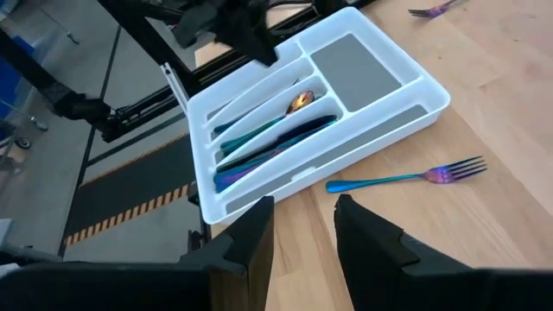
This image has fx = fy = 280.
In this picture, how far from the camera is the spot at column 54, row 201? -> I'd say 2.226 metres.
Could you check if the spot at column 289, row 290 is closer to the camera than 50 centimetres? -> Yes.
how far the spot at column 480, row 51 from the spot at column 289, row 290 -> Roughly 0.460 metres.
